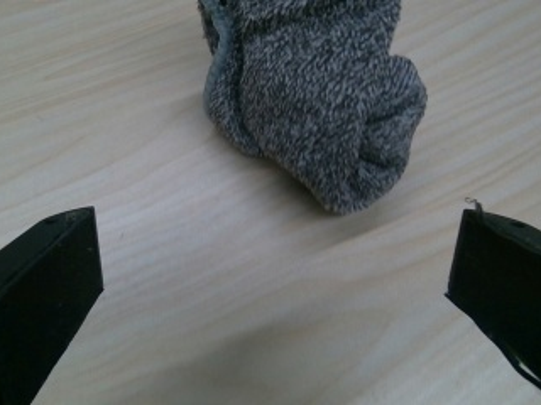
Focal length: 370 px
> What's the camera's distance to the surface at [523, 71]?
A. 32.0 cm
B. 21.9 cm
B
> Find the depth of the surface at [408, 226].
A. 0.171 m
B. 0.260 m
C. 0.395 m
A
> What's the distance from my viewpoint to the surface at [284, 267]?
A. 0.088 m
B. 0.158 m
B
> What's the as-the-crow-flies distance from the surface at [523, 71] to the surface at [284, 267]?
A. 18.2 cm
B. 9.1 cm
A
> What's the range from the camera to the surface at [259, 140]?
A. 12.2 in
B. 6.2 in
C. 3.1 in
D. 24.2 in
B
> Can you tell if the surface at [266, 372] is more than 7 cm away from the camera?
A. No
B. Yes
B
